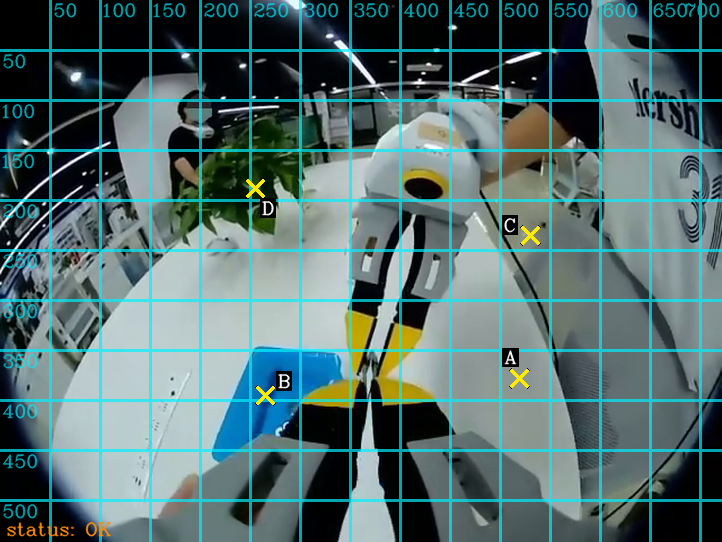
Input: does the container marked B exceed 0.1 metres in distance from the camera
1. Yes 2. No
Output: 1
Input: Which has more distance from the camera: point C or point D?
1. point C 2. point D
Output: 1
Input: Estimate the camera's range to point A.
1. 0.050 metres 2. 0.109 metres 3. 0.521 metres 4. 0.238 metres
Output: 4
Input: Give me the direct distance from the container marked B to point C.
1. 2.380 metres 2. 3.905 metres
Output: 1
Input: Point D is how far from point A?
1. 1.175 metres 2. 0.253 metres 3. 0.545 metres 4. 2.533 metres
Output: 3
